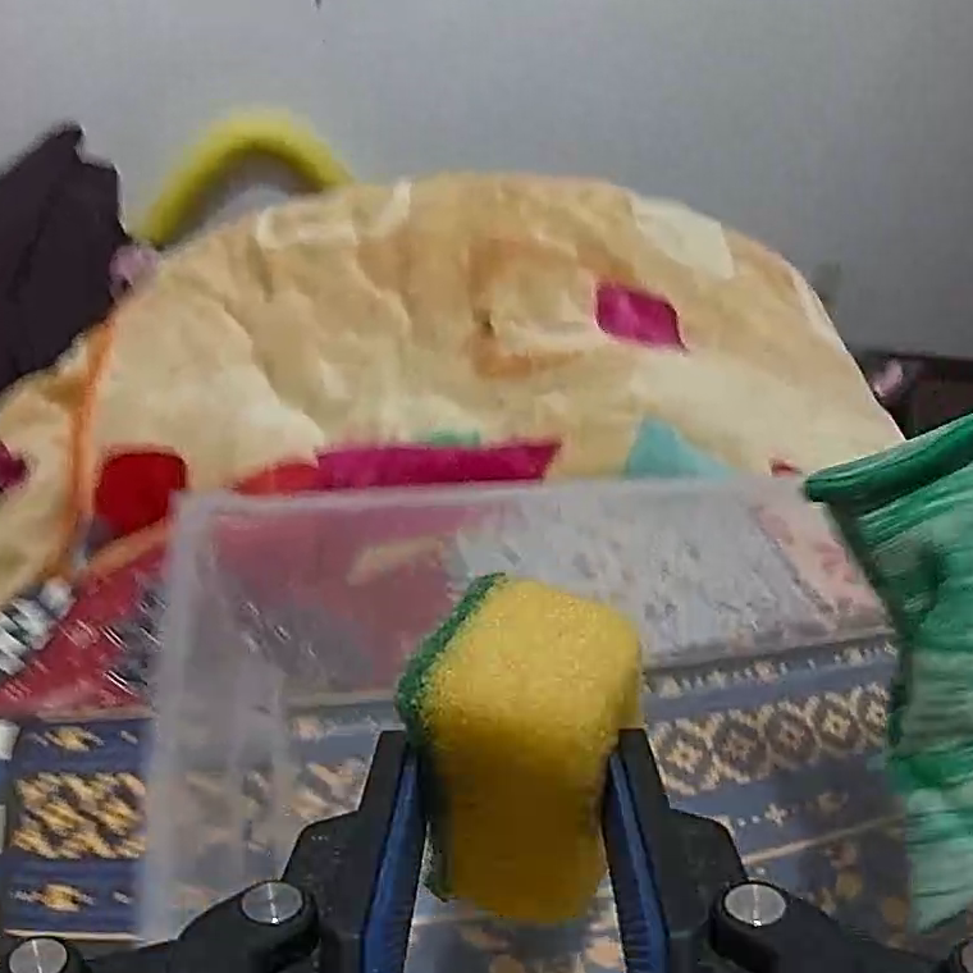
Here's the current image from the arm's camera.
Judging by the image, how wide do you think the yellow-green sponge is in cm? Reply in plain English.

My estimate is 2.8 cm.

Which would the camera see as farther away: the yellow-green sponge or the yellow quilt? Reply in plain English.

The yellow quilt is further.

